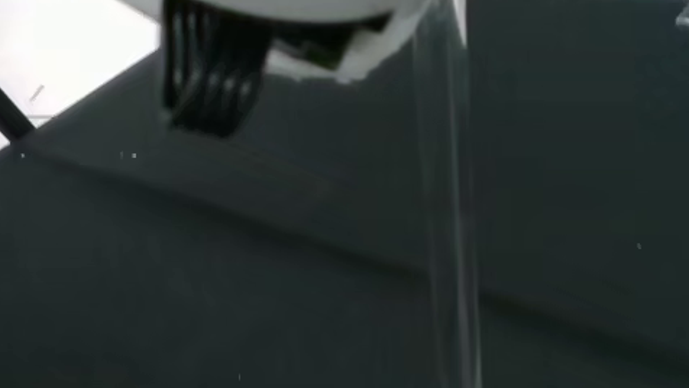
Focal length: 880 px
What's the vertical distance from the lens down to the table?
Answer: 0.29 m
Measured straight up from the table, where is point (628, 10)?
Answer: 0.00 m
